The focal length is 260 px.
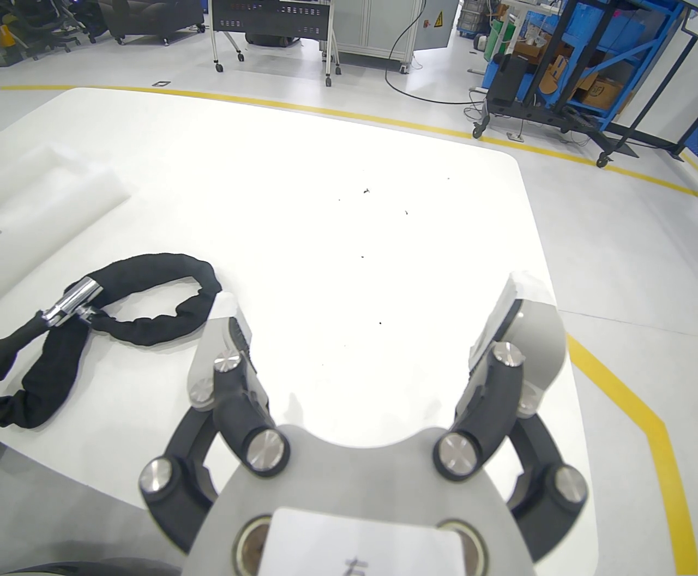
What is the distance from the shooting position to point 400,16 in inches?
94.13

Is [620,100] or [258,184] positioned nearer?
[258,184]

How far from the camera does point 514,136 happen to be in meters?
2.02

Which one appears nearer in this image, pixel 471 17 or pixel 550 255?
pixel 550 255

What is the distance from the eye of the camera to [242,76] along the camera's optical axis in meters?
2.31

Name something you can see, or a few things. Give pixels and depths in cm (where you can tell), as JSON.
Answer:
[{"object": "metal cylinder", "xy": [73, 303]}, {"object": "tray", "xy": [49, 185]}, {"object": "lock", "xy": [147, 329], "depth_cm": 23.1}]

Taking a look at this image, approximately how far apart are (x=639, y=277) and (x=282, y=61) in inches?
135.57

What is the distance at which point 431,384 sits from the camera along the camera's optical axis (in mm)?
244

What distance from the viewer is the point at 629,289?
1185mm

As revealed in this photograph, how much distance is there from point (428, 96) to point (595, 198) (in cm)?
166.4

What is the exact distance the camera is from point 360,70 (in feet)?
8.74

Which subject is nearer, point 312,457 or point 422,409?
point 312,457

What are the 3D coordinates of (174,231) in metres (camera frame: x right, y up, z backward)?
(-0.234, 0.057, -0.319)

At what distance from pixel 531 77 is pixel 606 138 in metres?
0.73

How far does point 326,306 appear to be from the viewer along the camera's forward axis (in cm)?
28.1

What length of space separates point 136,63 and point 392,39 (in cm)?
262.8

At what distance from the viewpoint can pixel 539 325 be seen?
83 mm

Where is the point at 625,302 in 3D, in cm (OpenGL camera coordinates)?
(121.3, -12.5, -113.8)
